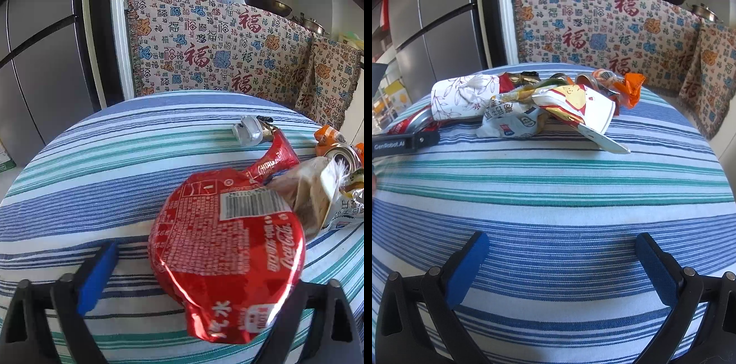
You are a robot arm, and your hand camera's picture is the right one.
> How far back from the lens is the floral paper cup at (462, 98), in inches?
About 5.7 in from the camera.
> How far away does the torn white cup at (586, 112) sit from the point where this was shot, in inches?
5.1 in.
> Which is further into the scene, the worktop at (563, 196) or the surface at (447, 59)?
Probably the surface at (447, 59).
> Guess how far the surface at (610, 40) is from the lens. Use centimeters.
Somewhere near 58.2 cm.
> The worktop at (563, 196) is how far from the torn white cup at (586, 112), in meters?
I get 0.070 m.
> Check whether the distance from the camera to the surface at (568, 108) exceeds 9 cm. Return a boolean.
true
